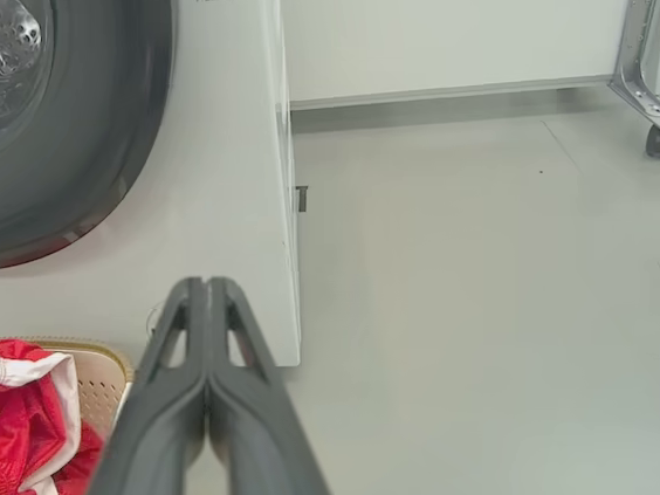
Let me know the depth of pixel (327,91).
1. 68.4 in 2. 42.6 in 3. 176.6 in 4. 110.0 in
2. 42.6 in
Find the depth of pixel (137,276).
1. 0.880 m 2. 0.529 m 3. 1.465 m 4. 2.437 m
2. 0.529 m
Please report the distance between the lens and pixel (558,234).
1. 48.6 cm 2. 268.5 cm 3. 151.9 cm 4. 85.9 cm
4. 85.9 cm
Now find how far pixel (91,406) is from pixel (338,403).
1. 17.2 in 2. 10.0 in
2. 10.0 in
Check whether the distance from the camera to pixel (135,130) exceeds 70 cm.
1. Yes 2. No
2. No
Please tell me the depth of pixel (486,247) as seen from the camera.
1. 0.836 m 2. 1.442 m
1. 0.836 m
